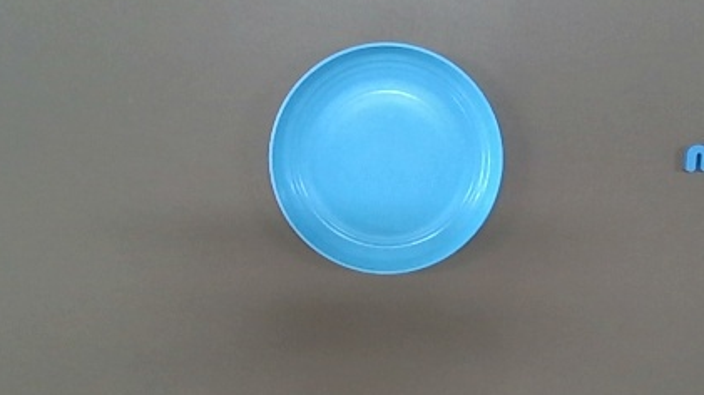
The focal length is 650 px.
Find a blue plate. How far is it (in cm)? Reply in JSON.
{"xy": [387, 153], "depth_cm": 56.2}
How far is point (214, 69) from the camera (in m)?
0.553
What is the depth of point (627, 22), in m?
0.553
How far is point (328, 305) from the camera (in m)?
0.594
